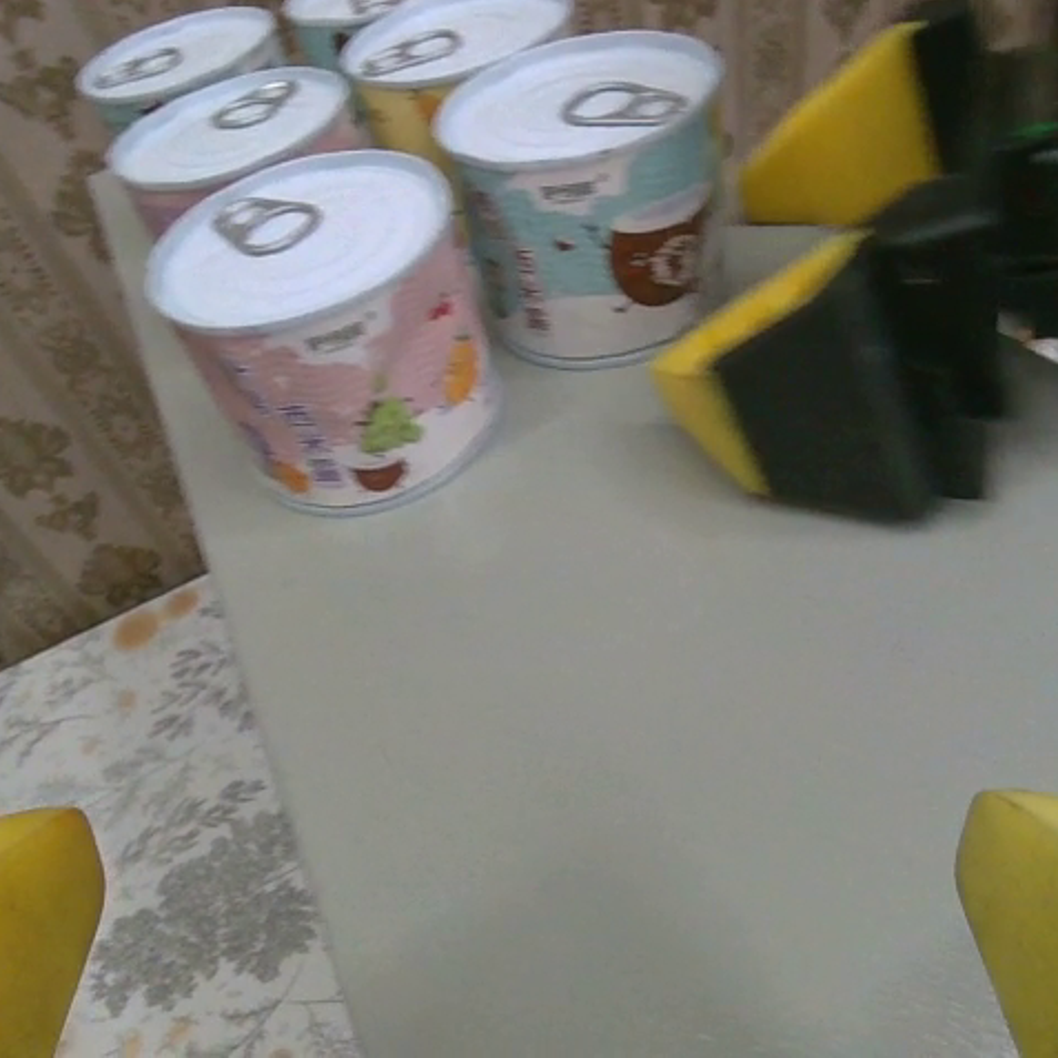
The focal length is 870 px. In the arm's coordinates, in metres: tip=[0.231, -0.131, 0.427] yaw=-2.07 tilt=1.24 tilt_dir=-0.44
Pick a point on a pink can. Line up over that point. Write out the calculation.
Pink can: pixel (327, 327)
Going straight down, the gripper lands at: (600, 1012)
Offset right in the picture ≈ -0.041 m
Offset up in the picture ≈ 0.120 m
Picture right, in the arm's axes = (cos(yaw), sin(yaw)) = (cos(-2.07), sin(-2.07)) = (-0.479, -0.878)
Picture up, in the arm's axes = (-sin(yaw), cos(yaw)) = (0.878, -0.479)
Move = offset right * picture right + offset up * picture up = -0.041 * (-0.479, -0.878) + 0.120 * (0.878, -0.479) = (0.125, -0.021) m
Goal = tip + move = (0.231, -0.131) + (0.125, -0.021) = (0.356, -0.152) m
Length of the move = sqrt(0.125^2 + (-0.021)^2) = 0.127 m
Lined up before moving (within 0.02 m)? 0.127 >= 0.02, so no
